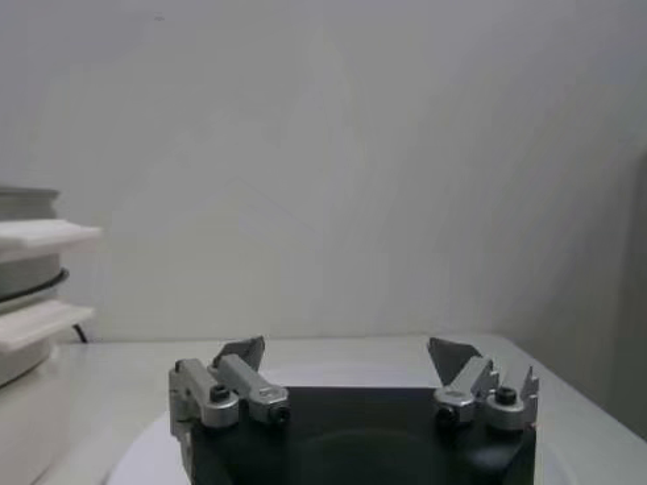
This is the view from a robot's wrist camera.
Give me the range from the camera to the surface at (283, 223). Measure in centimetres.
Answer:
63.2 cm.
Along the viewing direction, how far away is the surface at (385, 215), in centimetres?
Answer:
63.3 cm.
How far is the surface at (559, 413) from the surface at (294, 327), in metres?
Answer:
0.362 m.
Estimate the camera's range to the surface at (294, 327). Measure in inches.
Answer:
25.6 in.
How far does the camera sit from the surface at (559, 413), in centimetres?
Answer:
42.0 cm.
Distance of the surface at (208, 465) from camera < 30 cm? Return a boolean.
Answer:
True
